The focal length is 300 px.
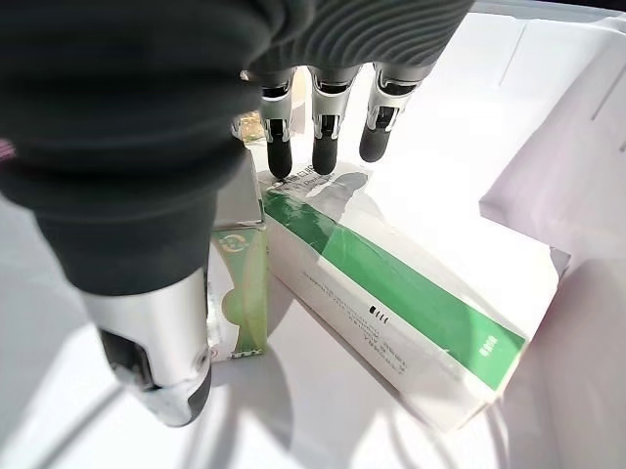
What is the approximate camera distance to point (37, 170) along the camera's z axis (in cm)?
4.2

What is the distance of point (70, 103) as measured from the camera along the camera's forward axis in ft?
0.120

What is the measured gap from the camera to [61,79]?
0.036 metres

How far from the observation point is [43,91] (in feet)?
0.118

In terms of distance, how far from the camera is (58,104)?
0.036 meters

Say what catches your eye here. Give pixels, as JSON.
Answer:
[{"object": "green-and-white medicine box", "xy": [391, 304]}]

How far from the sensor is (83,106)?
0.037 metres

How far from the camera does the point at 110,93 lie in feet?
0.122
